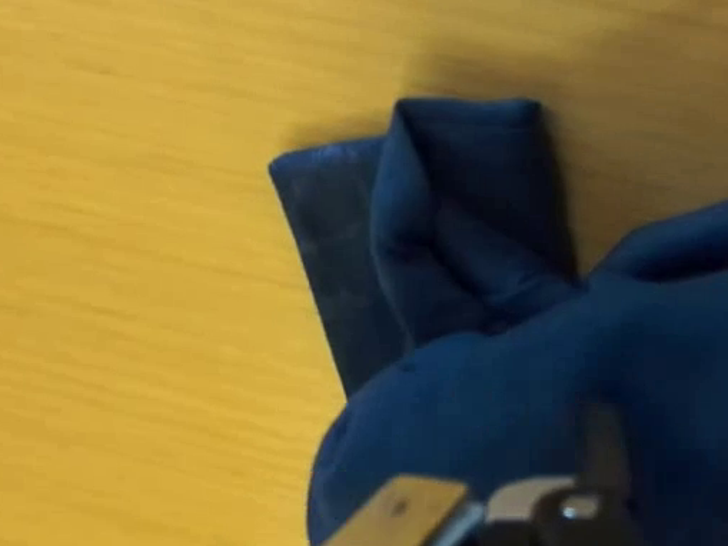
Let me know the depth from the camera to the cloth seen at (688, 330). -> ~0.165 meters
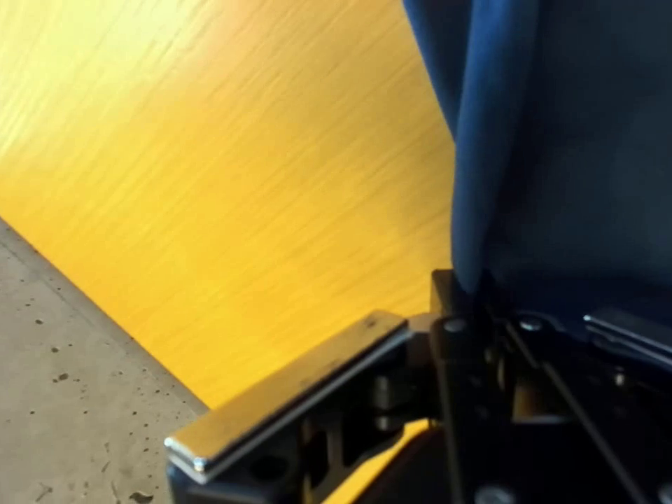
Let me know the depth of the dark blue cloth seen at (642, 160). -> ~0.152 meters
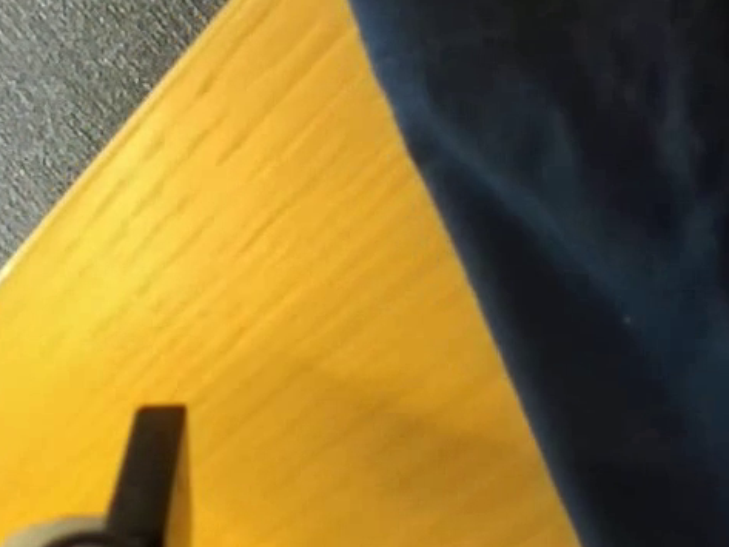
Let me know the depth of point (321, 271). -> ~0.190 meters
